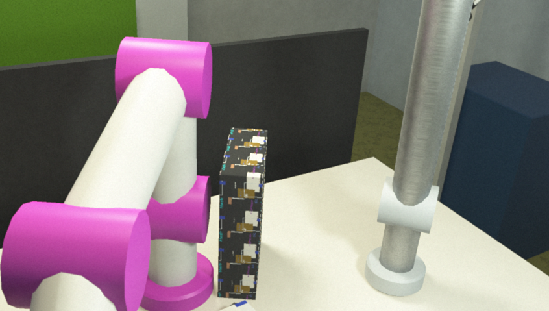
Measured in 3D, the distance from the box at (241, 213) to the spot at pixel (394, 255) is 0.274 meters.
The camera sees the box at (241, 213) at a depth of 0.845 meters.
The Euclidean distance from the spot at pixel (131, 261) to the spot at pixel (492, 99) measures 2.049 meters.
